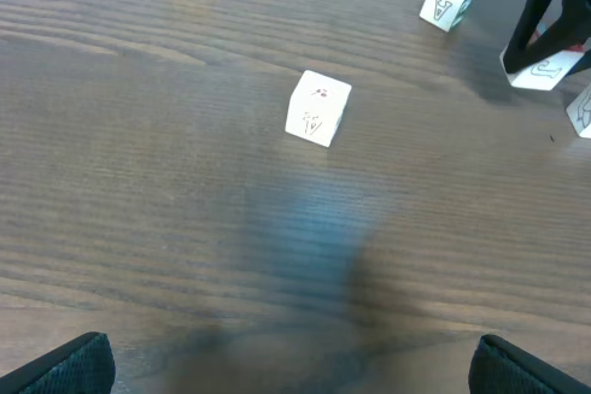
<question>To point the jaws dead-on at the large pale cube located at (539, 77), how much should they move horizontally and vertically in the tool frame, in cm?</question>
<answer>It's 15.9 centimeters to the right and 4.3 centimeters up in the gripper's frame.</answer>
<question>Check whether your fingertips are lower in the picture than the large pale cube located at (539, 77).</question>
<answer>Yes.</answer>
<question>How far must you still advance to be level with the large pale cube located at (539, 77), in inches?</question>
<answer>7.4 inches more.</answer>
